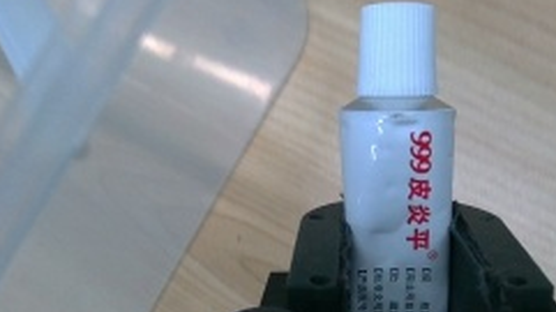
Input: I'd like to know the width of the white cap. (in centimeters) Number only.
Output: 1.3
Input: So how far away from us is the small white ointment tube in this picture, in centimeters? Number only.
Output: 8.4
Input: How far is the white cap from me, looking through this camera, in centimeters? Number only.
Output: 8.7
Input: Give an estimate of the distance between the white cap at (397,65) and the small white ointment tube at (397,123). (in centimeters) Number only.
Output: 1.1
